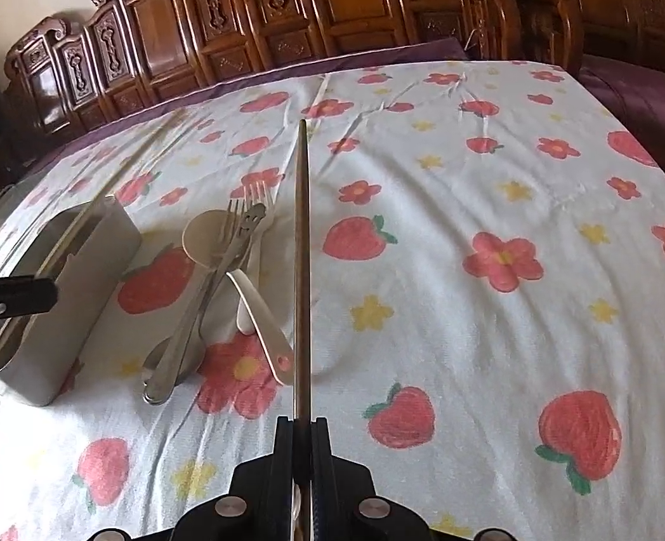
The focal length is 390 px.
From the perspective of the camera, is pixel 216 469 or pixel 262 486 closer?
pixel 262 486

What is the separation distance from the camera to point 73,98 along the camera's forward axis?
4.420ft

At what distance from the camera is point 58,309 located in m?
0.25

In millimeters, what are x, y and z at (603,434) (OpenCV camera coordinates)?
(140, 74, 150)

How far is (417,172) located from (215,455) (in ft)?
0.90

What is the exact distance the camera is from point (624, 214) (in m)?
0.25

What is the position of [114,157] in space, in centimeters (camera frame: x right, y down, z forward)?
(-37.9, -21.7, 60.3)

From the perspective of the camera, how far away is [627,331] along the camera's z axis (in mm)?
185

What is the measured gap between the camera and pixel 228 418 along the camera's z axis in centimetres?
20.3

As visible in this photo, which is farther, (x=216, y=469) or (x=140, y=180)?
(x=140, y=180)

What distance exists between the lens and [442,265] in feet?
0.83

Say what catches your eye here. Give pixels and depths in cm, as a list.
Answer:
- tablecloth [493,352]: 19.9 cm

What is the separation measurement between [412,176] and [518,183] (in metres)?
0.09

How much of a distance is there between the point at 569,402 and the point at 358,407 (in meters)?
0.11

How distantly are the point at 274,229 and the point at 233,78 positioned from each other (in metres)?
1.14

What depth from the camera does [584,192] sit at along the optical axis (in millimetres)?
279

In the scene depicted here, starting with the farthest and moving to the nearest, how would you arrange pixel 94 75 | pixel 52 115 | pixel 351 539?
pixel 52 115 → pixel 94 75 → pixel 351 539

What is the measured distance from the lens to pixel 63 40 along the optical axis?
1188 millimetres
